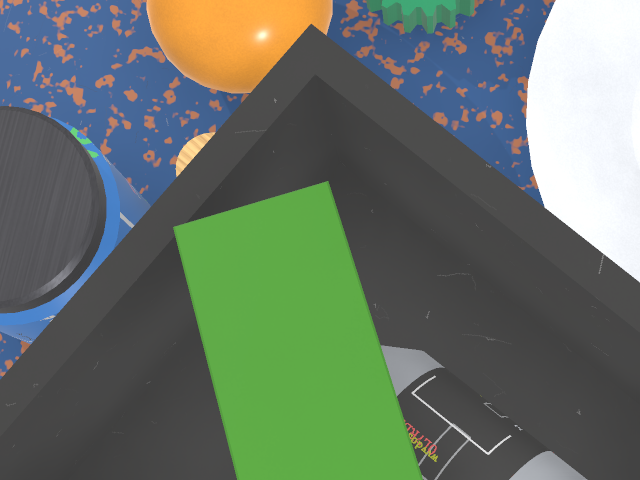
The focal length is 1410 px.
How far does the camera sit from point (x=225, y=305) in centimeters? Round it. Spell it out. forty-two centimetres
How far does the camera sit from point (x=455, y=365) in centimeters? Round it. Spell it out. fifty-five centimetres
How far does the camera sit from point (x=239, y=234) in centimeters? Round it. Spell it out. forty-three centimetres
How far does the camera sit from point (x=208, y=170) in centimeters? Round it. Spell it out. forty-five centimetres
How far does the camera sit from point (x=176, y=417) in centimeters? Round it. Spell it out. fifty-six centimetres
How far does the camera sit from point (x=417, y=311) in centimeters? Round it. Spell it out. fifty-six centimetres
Distance from point (x=239, y=234) to point (x=132, y=262) in centimeters? Round it. Spell it out. four centimetres
Guess how far point (x=132, y=262) is from the lens. Use centimeters. Round it. Spell it out. forty-five centimetres
